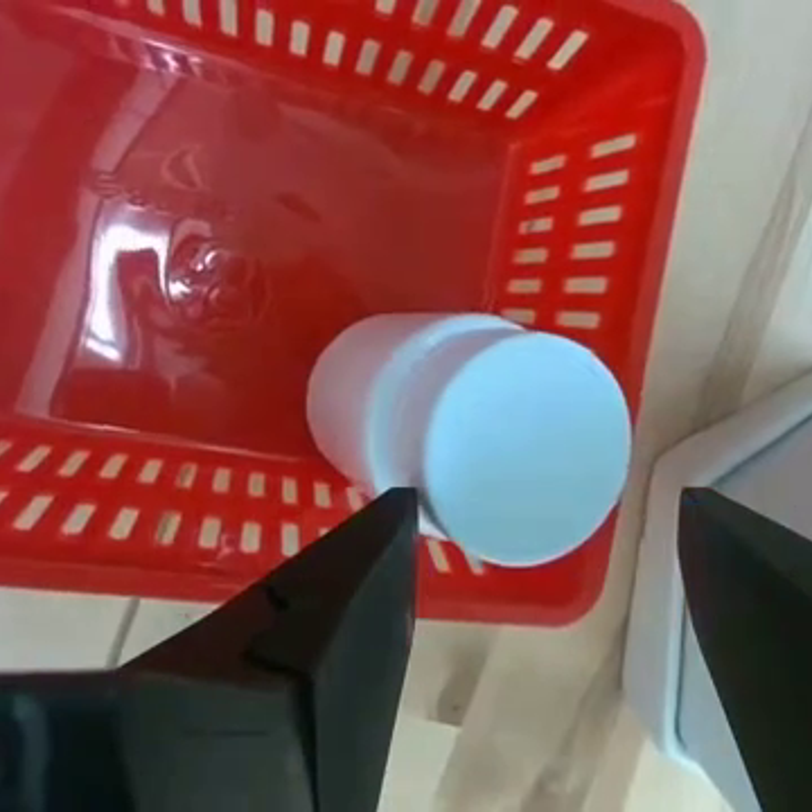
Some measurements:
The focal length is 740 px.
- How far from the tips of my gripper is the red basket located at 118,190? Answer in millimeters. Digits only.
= 117
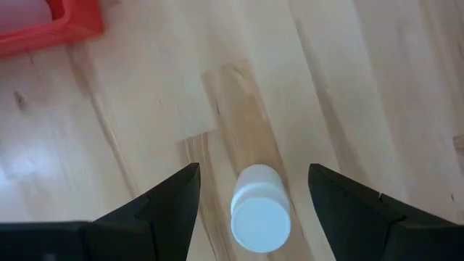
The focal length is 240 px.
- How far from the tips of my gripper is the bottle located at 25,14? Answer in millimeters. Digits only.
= 231
